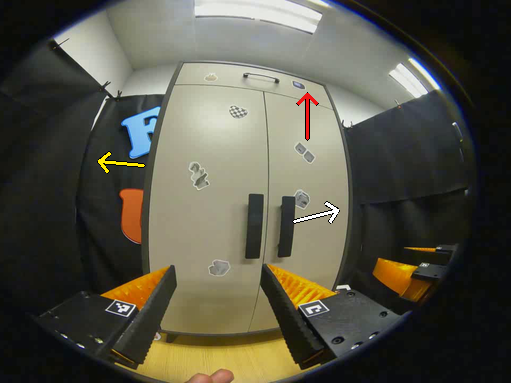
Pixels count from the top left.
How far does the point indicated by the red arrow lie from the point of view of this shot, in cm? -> 45.0 centimeters
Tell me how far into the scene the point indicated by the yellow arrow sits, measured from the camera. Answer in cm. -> 55.4 centimeters
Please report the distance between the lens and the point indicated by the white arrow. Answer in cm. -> 40.0 centimeters
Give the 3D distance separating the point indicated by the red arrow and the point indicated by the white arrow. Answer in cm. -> 40.6 centimeters
